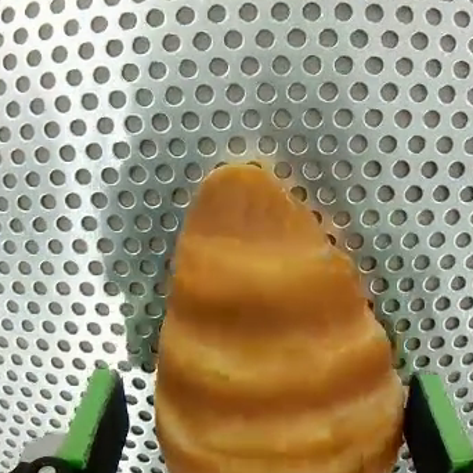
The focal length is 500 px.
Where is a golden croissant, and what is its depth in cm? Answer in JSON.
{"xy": [281, 389], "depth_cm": 10.8}
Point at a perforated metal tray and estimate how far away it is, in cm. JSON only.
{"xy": [472, 79], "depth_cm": 12.3}
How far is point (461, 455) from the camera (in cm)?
9.6
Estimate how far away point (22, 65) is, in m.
0.12
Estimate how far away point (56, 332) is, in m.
0.15
